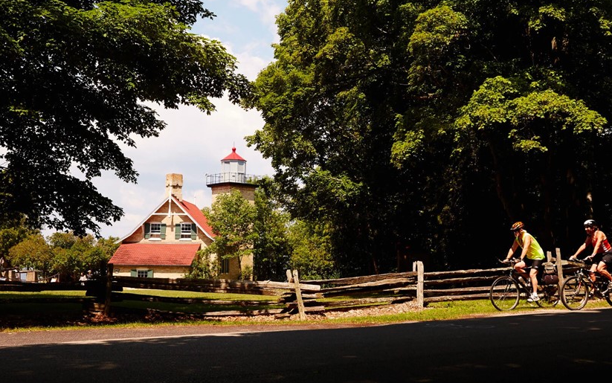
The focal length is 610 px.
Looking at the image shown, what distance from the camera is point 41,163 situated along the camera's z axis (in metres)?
20.2

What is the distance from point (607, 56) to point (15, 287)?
24.0 metres

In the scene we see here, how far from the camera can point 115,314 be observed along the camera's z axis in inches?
675

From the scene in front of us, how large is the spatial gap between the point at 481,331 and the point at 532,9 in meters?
15.8

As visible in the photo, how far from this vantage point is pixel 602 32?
22.2 metres

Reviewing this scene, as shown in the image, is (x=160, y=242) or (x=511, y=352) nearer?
(x=511, y=352)

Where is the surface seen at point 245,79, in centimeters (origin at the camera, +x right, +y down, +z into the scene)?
(-197, -365, 1985)

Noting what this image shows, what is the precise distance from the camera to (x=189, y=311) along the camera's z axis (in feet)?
60.3

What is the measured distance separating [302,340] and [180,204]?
205ft

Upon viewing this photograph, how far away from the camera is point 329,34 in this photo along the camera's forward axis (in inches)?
1161

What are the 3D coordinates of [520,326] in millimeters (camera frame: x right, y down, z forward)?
(3683, 2307, 10287)

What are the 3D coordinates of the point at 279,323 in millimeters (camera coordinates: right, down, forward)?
(-659, 3351, 15514)

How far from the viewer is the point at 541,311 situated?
553 inches

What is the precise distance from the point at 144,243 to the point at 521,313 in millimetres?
60929

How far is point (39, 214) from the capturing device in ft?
66.6

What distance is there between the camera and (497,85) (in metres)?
21.4

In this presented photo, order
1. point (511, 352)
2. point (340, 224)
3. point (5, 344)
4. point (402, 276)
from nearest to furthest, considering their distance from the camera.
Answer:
1. point (511, 352)
2. point (5, 344)
3. point (402, 276)
4. point (340, 224)

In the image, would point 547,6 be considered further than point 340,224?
No

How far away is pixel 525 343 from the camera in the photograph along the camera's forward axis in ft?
25.8

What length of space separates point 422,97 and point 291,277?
43.3 ft

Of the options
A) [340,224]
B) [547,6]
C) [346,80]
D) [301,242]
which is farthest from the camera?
[301,242]

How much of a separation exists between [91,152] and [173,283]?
19.7ft

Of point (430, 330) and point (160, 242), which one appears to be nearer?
point (430, 330)
